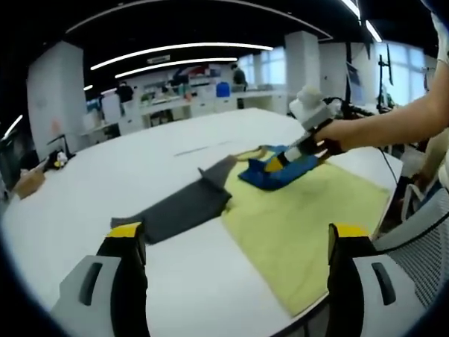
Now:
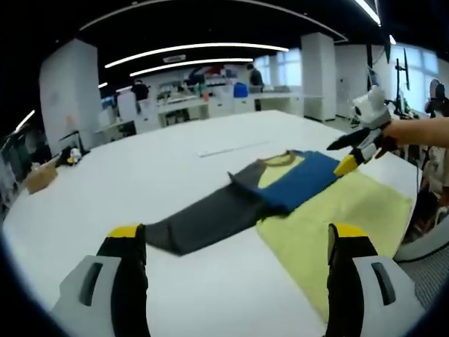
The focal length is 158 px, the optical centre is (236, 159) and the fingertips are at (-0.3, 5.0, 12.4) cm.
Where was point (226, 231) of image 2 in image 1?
[193, 221]
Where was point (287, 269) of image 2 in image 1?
[248, 258]
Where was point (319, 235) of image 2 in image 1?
[283, 224]
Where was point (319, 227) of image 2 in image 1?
[284, 216]
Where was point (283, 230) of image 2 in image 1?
[246, 220]
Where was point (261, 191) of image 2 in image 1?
[229, 184]
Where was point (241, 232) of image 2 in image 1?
[207, 223]
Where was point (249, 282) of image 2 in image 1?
[211, 269]
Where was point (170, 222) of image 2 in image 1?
[144, 215]
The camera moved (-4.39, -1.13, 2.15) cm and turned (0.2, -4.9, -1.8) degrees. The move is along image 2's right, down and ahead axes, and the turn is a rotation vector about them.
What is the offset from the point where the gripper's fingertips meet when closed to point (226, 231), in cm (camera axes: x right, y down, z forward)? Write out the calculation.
Same point in image 1: (193, 221)
Lens distortion: too large to triangulate
Depth by eye: about 26.2 cm
Right of the camera: about -1.7 cm
Down from the camera: about 12.8 cm
From the fingertips = (right, down, depth) - fingertips = (-1.7, 12.8, 26.2) - (-0.3, 5.0, 12.4) = (-1.4, 7.8, 13.8) cm
Between the fingers? no
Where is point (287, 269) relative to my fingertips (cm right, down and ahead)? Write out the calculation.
Same point in image 1: (248, 258)
Lens distortion: too large to triangulate
Depth by eye: about 18.7 cm
Right of the camera: about 7.7 cm
Down from the camera: about 16.5 cm
From the fingertips = (right, down, depth) - fingertips = (7.7, 16.5, 18.7) - (-0.3, 5.0, 12.4) = (8.0, 11.5, 6.3) cm
Between the fingers? no
